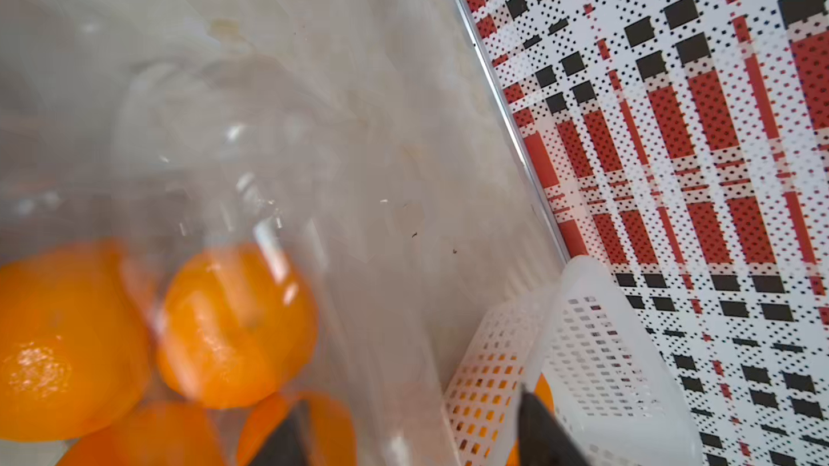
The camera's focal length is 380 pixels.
If I draw an arrow from the gripper to the orange near (51, 371), does it point left or right?
Left
Is the orange near (51, 371) most distant from the left or right edge of the photo?
Right
